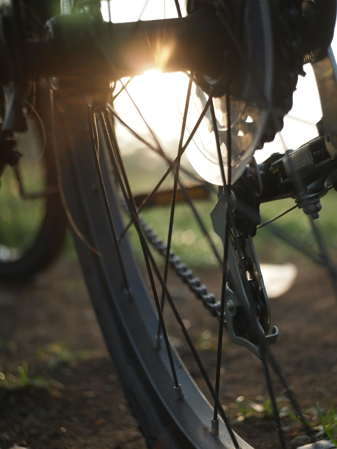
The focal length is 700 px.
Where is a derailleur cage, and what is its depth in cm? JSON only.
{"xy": [244, 290], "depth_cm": 49.7}
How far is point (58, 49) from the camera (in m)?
0.465
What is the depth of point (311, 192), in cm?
48.0
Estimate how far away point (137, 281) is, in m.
0.642
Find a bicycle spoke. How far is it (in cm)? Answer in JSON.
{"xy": [224, 253], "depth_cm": 48.0}
